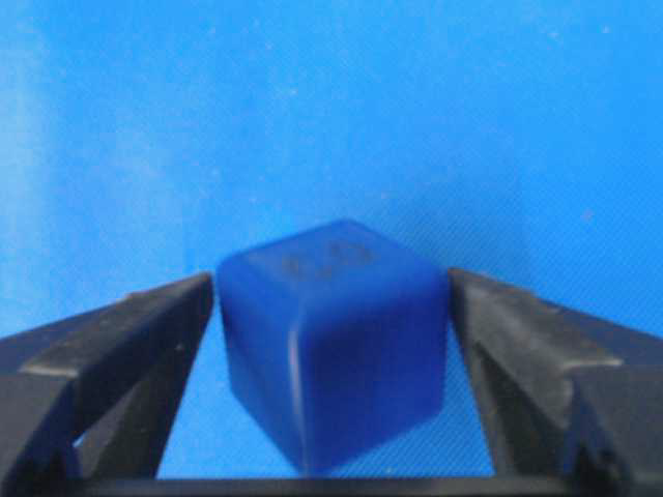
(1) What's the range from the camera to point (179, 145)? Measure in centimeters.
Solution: about 20.9 centimeters
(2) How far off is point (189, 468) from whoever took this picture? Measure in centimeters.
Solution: about 18.6 centimeters
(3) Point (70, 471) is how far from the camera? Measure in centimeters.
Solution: about 9.4 centimeters
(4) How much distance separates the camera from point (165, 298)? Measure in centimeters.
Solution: about 12.9 centimeters
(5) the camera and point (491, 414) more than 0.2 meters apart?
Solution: no
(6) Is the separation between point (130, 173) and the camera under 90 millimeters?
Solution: no
